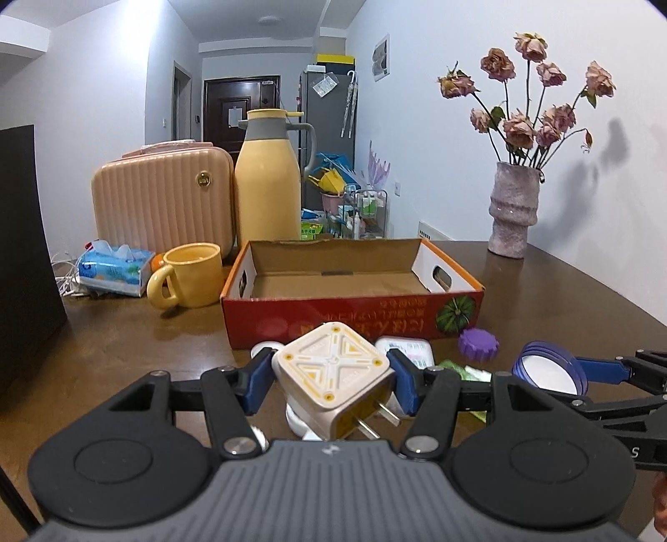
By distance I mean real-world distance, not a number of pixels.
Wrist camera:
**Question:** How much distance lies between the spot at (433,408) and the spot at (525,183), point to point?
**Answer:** About 29.5 in apart.

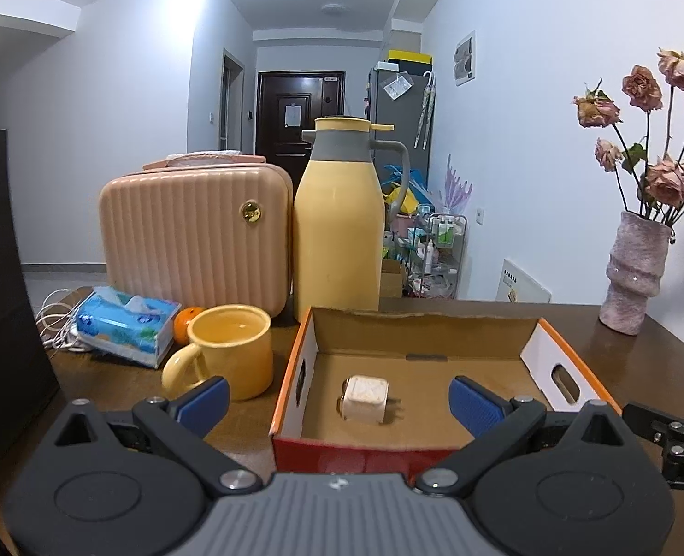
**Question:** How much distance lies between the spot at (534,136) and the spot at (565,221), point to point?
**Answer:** About 17.0 in apart.

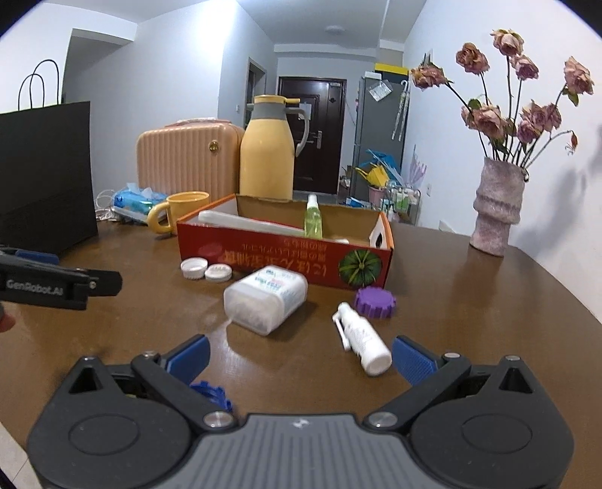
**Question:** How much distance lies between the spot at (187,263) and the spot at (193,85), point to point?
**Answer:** About 116.0 in apart.

